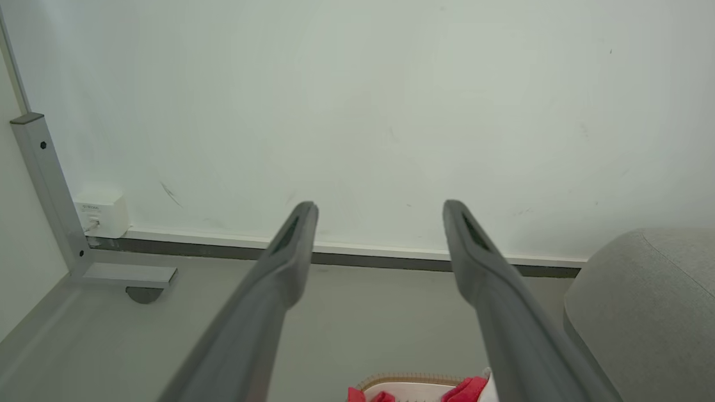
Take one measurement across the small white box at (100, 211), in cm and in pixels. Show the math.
Physical size ≈ 10.2 cm
Edge pixels: (97, 191), (106, 237)
Apparent size = √((106 - 97)² + (237 - 191)²) = 47 px
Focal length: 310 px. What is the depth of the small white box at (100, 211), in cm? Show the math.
Distance from the camera = focal length · physical size / apparent size = 310 · 10.2 / 47 = 67.3 cm
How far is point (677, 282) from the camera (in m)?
0.457
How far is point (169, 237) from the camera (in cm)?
73.1
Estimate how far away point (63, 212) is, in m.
0.528
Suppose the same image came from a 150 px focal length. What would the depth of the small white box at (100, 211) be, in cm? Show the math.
Distance from the camera = focal length · physical size / apparent size = 150 · 10.2 / 47 = 32.6 cm
